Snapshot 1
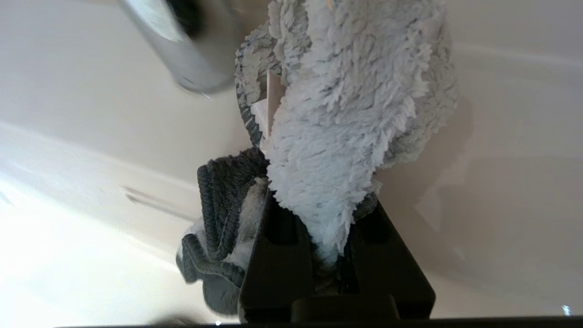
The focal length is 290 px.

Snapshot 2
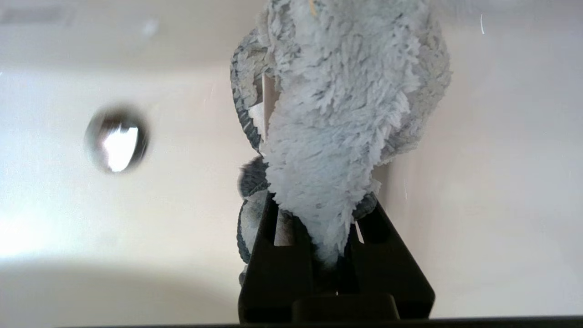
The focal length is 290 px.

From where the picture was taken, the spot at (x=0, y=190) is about 35.7 centimeters away.
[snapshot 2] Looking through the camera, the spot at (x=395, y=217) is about 22.0 centimeters away.
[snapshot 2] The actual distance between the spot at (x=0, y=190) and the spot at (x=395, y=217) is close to 45.8 centimeters.
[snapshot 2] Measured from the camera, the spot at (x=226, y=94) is 27.5 centimeters away.
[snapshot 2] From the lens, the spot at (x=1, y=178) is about 35.6 centimeters away.
